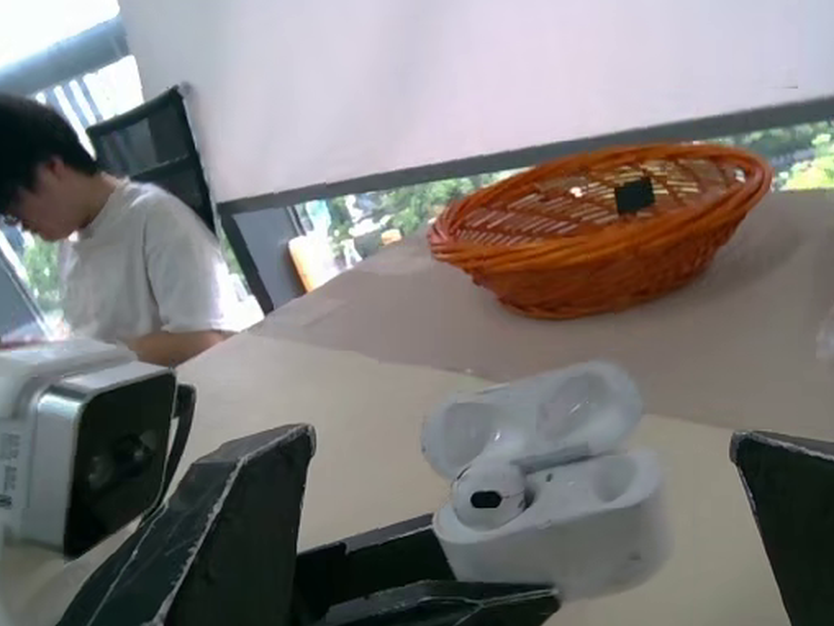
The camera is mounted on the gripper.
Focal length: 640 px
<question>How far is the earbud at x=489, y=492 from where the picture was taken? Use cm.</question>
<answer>14cm</answer>
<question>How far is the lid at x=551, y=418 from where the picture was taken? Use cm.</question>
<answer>15cm</answer>
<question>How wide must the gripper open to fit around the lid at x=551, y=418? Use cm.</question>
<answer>2cm</answer>
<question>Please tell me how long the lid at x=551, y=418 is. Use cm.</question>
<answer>5cm</answer>
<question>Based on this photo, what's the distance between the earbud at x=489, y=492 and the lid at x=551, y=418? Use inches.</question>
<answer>1in</answer>
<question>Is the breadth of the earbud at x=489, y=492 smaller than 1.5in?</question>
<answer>yes</answer>
